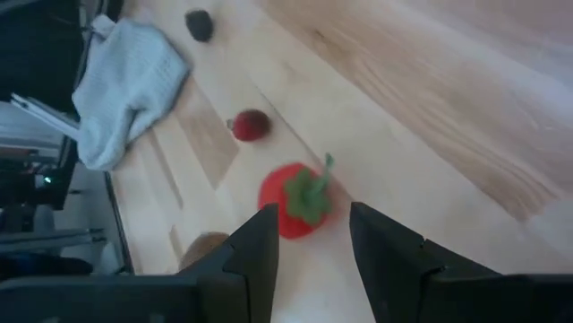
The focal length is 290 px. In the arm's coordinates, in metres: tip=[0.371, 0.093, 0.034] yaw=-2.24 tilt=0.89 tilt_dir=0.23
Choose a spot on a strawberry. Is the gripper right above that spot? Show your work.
Strawberry: at (295, 202)
Going straight down, the gripper lands at: (375, 212)
Error right in the picture ≈ -0.023 m
Error up in the picture ≈ 0.005 m
Picture right, in the arm's axes = (cos(yaw), sin(yaw)) = (cos(-2.24), sin(-2.24)) = (-0.620, -0.784)
Picture up, in the arm's axes = (-sin(yaw), cos(yaw)) = (0.784, -0.620)
Move = error right * picture right + error up * picture up = -0.023 * (-0.620, -0.784) + 0.005 * (0.784, -0.620) = (0.018, 0.015) m
New position = tip + move = (0.371, 0.093) + (0.018, 0.015) = (0.389, 0.108) m
Length of the move = sqrt(0.018^2 + 0.015^2) = 0.023 m
Lined up (within 0.02 m)? 0.023 >= 0.02, so no
